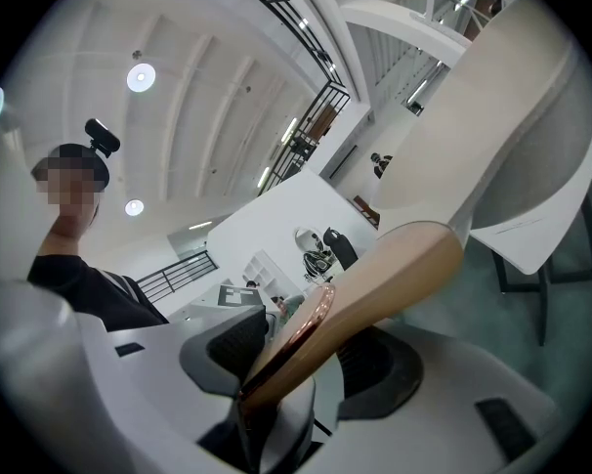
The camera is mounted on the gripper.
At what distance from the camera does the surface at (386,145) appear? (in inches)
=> Roughly 136 inches from the viewpoint.
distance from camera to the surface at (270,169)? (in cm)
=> I'd say 738 centimetres.
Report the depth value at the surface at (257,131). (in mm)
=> It's 5534 millimetres away.
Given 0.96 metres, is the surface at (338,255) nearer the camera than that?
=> nope
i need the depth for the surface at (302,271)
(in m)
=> 2.88 metres or so.
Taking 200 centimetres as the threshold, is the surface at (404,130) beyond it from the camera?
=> yep
